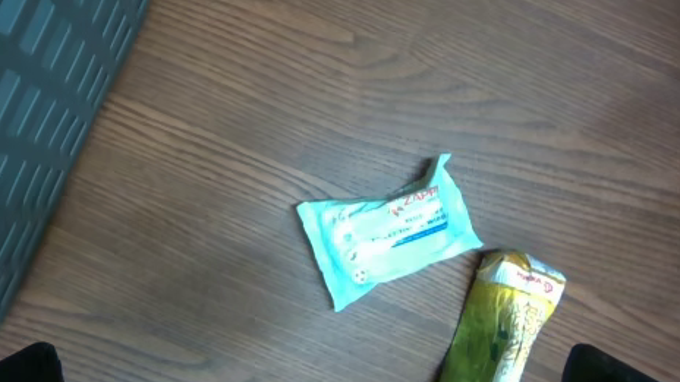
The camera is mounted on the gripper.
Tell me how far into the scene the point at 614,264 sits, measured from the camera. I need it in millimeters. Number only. 416
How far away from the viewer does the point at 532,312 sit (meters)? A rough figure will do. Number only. 0.35
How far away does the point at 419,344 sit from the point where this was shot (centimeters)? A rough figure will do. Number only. 38
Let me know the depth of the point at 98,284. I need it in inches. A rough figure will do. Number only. 14
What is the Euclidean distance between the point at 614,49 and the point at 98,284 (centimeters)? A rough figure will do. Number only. 47
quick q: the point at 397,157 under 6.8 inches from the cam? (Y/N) N
